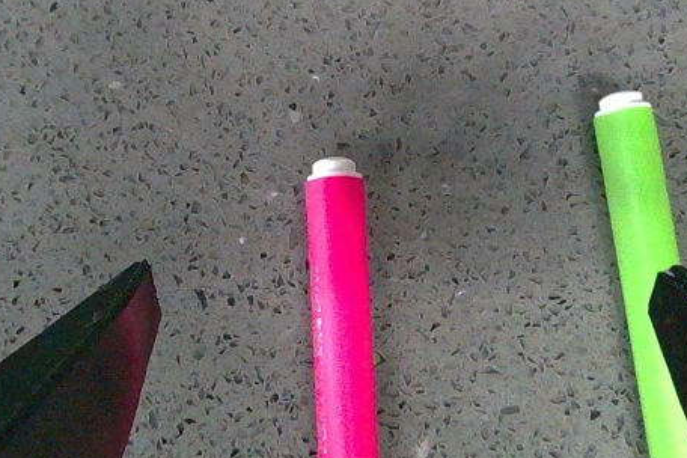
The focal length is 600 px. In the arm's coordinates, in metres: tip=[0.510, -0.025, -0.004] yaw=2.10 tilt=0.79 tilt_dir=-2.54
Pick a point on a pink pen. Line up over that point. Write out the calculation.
Pink pen: pixel (333, 189)
Spot straight below the gripper: (388, 292)
Gap right in the picture ≈ -0.014 m
Gap up in the picture ≈ 0.024 m
Picture right, in the arm's axes = (cos(yaw), sin(yaw)) = (cos(2.10), sin(2.10)) = (-0.505, 0.863)
Picture up, in the arm's axes = (-sin(yaw), cos(yaw)) = (-0.863, -0.505)
Move = gap right * picture right + gap up * picture up = -0.014 * (-0.505, 0.863) + 0.024 * (-0.863, -0.505) = (-0.014, -0.024) m
Target = tip + move = (0.510, -0.025) + (-0.014, -0.024) = (0.496, -0.049) m
Length of the move = sqrt((-0.014)^2 + (-0.024)^2) = 0.028 m
Lined up before the move (within 0.02 m)? 0.028 >= 0.02, so no
